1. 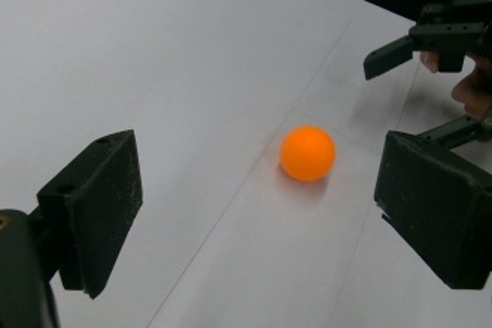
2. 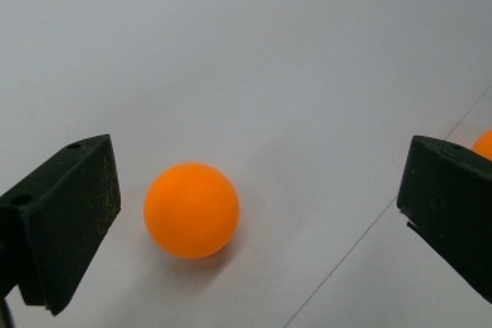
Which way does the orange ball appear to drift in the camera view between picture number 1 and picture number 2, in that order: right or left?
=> Left
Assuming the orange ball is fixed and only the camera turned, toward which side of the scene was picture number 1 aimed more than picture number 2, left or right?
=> Left
